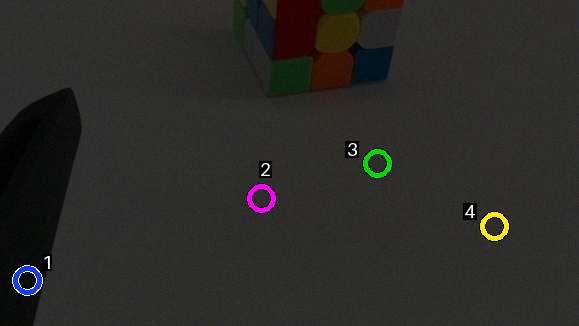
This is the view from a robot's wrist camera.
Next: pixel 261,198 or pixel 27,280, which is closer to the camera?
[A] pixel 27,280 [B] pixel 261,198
A

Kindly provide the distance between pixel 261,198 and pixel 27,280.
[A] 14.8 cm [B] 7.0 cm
A

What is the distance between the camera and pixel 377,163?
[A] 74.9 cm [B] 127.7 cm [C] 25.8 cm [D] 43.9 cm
C

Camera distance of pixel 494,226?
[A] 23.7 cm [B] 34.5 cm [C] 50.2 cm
A

